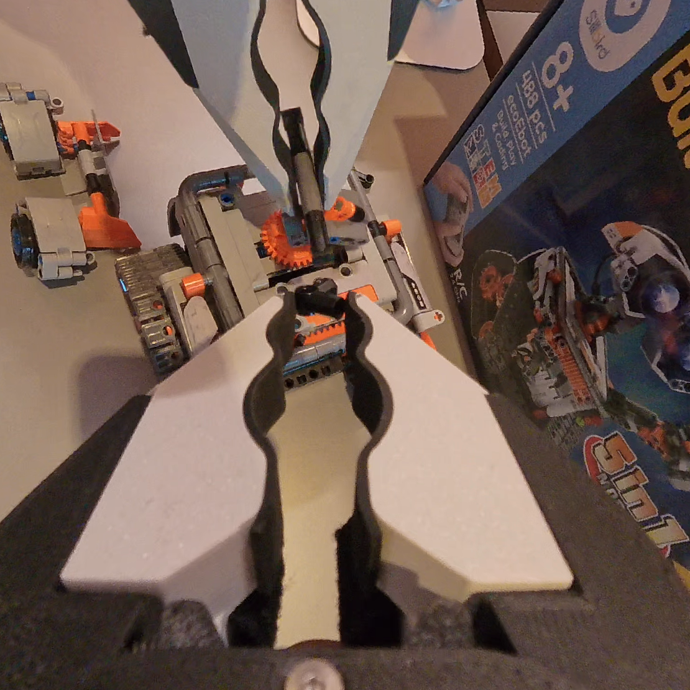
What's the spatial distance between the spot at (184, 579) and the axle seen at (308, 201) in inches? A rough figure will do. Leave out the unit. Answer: 6
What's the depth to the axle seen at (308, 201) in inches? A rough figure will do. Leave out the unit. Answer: 7
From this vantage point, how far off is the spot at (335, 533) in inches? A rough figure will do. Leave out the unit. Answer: 12
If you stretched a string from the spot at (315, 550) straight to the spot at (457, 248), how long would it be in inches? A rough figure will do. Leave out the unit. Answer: 9
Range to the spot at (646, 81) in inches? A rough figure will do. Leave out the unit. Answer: 8
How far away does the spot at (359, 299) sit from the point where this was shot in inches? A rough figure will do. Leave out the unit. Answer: 5
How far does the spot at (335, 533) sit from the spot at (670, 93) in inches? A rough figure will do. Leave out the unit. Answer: 11
